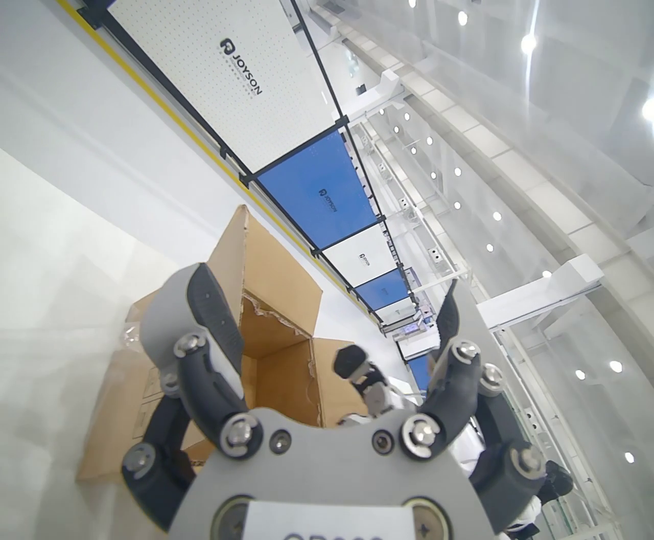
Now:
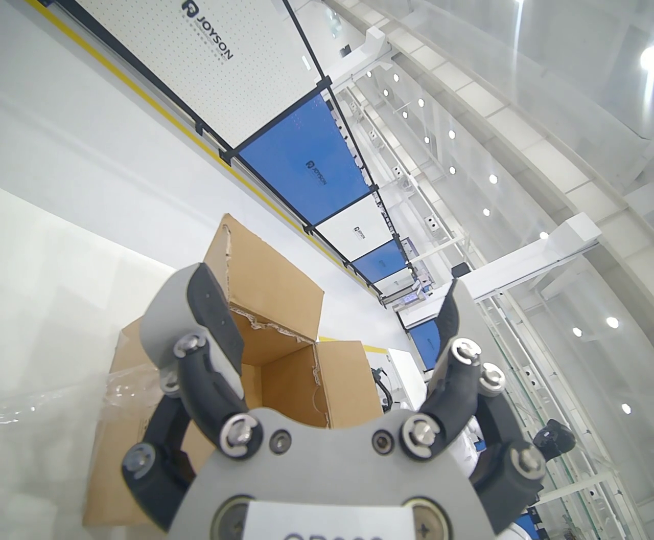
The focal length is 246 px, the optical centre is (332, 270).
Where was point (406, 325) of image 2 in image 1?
[406, 356]
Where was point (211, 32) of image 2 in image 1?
[244, 70]
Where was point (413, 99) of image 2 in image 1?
[422, 137]
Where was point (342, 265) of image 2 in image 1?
[345, 290]
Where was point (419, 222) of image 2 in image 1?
[423, 253]
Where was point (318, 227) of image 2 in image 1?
[324, 251]
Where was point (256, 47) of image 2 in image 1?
[283, 85]
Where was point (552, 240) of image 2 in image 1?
[555, 279]
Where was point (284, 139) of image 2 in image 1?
[300, 168]
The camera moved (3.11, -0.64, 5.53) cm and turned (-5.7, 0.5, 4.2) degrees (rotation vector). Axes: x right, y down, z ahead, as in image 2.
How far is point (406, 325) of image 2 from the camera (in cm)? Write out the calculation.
Match in image 1: (406, 356)
Lens distortion: small
Without the rotation = (406, 356) rotated by (5.7, -0.5, -4.2) degrees = (407, 324)
Shift in x = 407 − 406 = 1 px, too small to triangulate
Estimated depth ≈ 748.4 cm
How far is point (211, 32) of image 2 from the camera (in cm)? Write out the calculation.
Match in image 1: (244, 70)
Lens distortion: too large to triangulate
Estimated depth ≈ 150.9 cm
